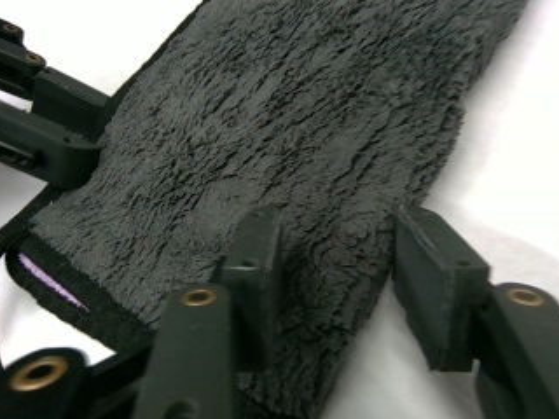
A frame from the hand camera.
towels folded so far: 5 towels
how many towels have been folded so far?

5 towels

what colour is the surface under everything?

white

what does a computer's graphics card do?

it handles the work of drawing images and video for the screen.

the depth at pixel (41, 290)?

147mm

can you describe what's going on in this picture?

a fuzzy dark grey cloth is lying on a white surface. black gripper fingers come in from the bottom of the view around the cloth, and another black mechanical part is at its edge on the left.

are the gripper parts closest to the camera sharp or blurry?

a bit blurry

Let me check the distance from the small purple tag at pixel (46, 280) to pixel (545, 30).

212mm

